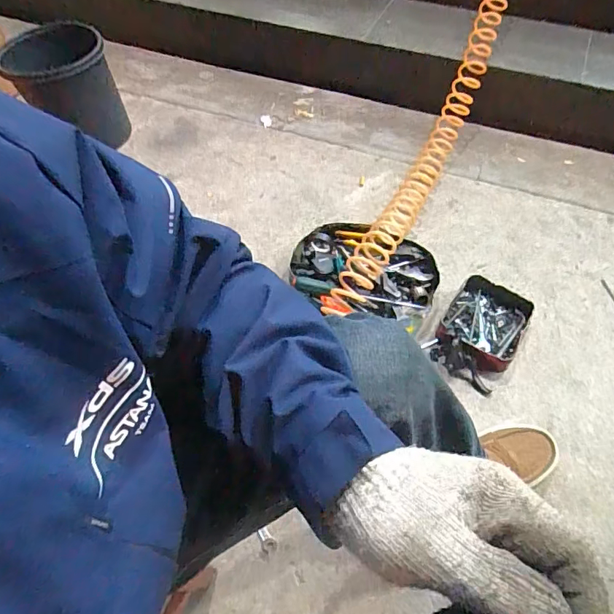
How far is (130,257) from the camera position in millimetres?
287

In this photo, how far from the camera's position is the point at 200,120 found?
1.366 m

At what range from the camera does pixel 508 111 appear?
1.147 m

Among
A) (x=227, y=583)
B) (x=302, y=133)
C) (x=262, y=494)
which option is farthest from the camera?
(x=302, y=133)

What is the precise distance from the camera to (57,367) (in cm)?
24.1

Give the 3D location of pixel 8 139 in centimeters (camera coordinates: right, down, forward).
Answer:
(-12.7, -7.3, 21.0)

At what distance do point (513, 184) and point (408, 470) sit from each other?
40.60 inches

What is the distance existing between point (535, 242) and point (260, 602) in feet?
2.851

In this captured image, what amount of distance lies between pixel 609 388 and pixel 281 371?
0.784m

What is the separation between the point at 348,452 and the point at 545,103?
120.0cm

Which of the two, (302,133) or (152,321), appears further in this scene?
(302,133)

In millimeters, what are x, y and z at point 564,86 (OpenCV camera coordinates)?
(648, -554, 1075)

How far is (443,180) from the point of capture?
1.114 metres

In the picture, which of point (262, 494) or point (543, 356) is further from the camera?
point (543, 356)

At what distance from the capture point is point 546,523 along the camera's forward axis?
0.716 ft

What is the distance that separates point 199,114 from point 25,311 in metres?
1.300

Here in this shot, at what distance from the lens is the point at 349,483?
0.822 ft

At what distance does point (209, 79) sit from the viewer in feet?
4.821

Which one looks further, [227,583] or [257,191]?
[257,191]

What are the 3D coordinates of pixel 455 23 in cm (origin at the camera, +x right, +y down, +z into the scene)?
(40.2, -76.1, 117.0)

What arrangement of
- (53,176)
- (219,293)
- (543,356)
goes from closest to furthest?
(53,176), (219,293), (543,356)

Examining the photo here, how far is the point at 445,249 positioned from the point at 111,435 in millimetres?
893

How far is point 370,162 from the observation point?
4.000 ft
